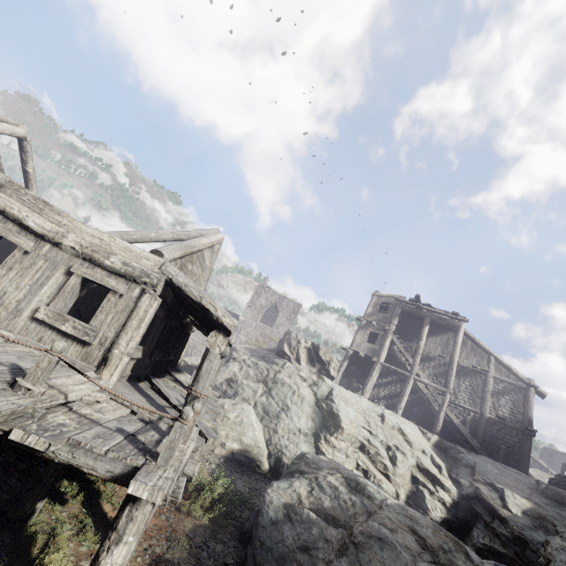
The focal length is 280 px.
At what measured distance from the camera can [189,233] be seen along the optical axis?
11352mm

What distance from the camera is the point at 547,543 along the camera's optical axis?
9.77 metres

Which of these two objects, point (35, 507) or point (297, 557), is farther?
point (297, 557)

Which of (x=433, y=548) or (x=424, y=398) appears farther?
(x=424, y=398)

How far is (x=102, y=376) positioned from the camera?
6.06m

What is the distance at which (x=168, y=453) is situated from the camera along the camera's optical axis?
13.3 feet

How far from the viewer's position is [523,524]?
11.3 metres

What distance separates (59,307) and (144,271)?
75.3 inches

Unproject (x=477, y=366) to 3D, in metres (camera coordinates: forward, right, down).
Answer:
(20.66, 14.17, 6.10)

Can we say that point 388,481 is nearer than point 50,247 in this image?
No

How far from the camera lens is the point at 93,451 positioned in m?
3.86

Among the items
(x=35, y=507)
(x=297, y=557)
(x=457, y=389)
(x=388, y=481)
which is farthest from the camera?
(x=457, y=389)

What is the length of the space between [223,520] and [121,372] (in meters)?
5.57

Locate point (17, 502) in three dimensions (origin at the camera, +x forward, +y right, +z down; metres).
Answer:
(5.24, -4.92, 4.07)

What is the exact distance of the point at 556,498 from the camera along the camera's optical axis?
12766mm

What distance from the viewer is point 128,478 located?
3.81 meters

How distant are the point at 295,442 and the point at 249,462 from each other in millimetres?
2390

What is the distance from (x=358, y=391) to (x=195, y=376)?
18628 mm

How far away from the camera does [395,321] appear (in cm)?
2233

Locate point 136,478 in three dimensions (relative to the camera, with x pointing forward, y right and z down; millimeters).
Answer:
(3424, -1771, 2370)

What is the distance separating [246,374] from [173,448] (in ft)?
48.1

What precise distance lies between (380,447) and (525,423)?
12.0 meters

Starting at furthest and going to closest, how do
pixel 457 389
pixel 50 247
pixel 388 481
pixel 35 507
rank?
pixel 457 389, pixel 388 481, pixel 50 247, pixel 35 507
